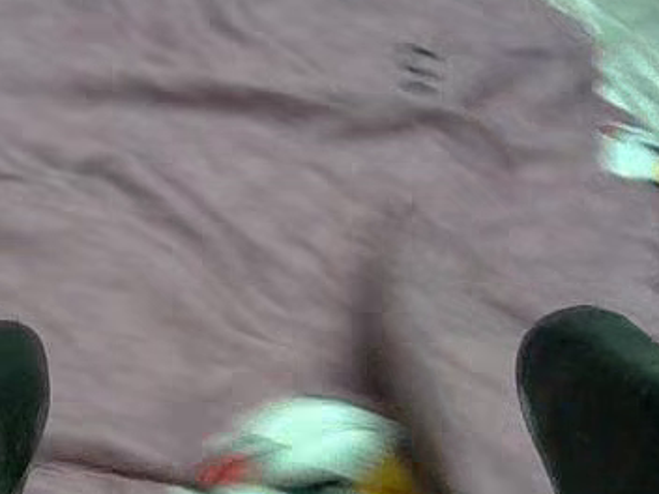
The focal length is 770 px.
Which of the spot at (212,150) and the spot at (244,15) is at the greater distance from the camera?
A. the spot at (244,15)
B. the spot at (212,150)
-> A
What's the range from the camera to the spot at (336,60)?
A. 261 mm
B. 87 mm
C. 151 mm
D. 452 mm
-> D
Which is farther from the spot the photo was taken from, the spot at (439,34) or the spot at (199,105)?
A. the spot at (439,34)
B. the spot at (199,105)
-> A
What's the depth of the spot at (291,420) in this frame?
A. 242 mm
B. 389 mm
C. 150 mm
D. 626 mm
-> A
